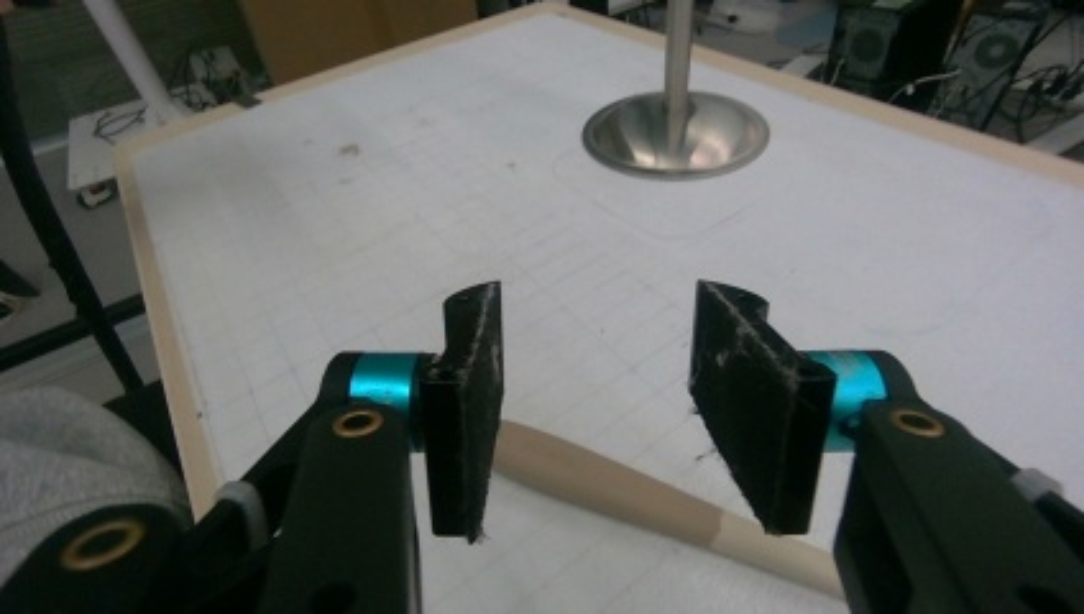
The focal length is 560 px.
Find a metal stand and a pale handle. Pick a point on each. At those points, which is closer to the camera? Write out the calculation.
Metal stand: at (671, 134), depth ≈ 43.7 cm
Pale handle: at (543, 461), depth ≈ 23.2 cm
Depths: 23.2 < 43.7
Answer: pale handle
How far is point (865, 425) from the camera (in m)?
0.068
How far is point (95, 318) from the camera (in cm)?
54.8
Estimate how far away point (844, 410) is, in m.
0.078
